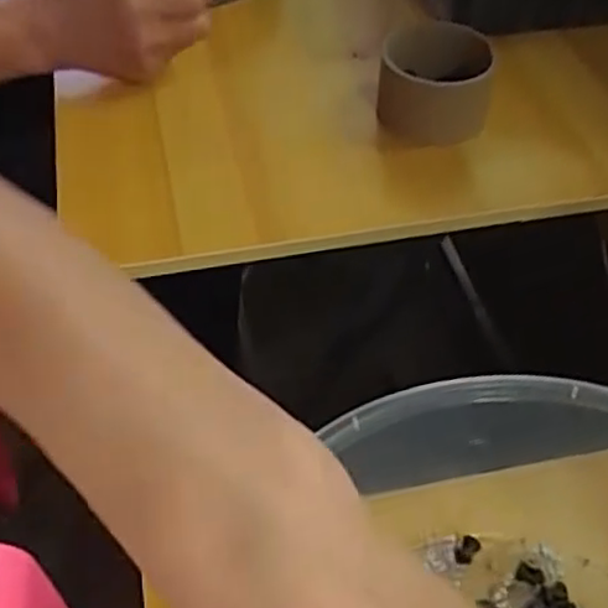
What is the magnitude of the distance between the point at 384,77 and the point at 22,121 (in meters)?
0.281

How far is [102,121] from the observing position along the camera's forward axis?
64.3 cm

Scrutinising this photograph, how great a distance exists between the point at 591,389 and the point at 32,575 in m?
0.304

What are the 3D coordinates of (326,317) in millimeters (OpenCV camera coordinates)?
(24, 14, 855)

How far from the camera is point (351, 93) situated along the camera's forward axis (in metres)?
0.648

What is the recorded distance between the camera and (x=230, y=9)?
73.5 centimetres

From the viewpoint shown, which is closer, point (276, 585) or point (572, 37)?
point (276, 585)

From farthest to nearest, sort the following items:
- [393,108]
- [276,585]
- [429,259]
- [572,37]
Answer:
[429,259], [572,37], [393,108], [276,585]

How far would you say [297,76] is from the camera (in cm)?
66.5

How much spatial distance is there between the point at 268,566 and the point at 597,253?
2.292ft

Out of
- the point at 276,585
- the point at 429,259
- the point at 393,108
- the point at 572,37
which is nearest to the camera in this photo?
the point at 276,585

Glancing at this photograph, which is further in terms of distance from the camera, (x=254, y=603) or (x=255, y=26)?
(x=255, y=26)

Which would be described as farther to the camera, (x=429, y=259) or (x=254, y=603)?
(x=429, y=259)

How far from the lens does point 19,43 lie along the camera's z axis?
0.621m

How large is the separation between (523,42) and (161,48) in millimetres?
299

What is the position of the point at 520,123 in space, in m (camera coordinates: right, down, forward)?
(0.165, -0.138, 0.617)

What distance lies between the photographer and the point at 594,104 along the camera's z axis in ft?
2.155

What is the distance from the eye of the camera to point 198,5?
1.967 ft

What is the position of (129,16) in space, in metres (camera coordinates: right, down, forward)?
(-0.125, -0.206, 0.592)

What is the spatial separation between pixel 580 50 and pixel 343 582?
0.610 metres

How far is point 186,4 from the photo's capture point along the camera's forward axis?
595 mm

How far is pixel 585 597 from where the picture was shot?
0.349 metres
